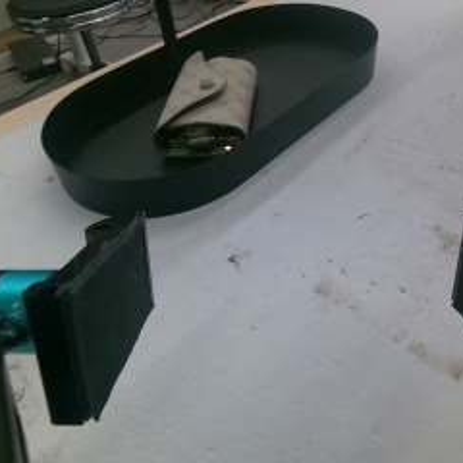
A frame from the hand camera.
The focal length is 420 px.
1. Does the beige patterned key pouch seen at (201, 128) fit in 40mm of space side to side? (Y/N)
N
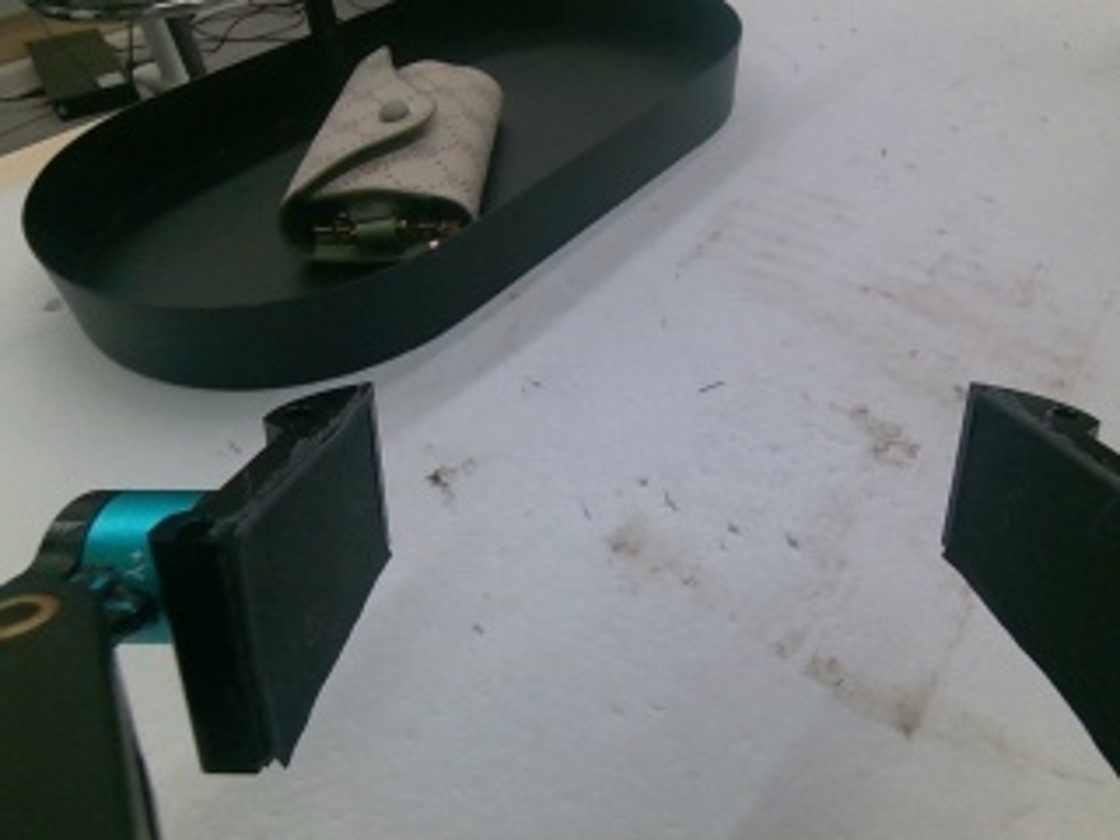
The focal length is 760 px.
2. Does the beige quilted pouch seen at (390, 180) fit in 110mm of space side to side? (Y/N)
Y
